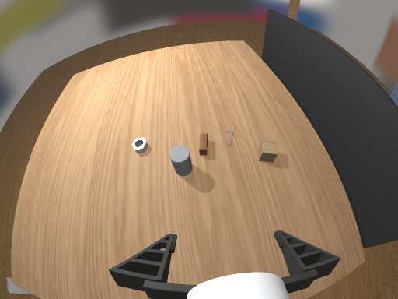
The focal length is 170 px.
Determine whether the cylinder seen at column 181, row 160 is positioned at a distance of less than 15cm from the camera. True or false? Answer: false
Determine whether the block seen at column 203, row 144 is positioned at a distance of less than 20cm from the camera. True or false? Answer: false
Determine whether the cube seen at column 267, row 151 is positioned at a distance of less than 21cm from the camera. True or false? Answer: false
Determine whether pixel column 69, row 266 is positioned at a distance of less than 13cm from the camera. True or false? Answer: false
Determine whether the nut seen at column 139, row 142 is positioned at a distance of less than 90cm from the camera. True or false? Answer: true
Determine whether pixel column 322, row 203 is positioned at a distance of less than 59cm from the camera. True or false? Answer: true
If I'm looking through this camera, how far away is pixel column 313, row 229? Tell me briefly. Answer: 30.5cm, roughly.
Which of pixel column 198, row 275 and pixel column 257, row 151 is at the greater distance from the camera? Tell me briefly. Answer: It would be pixel column 257, row 151.
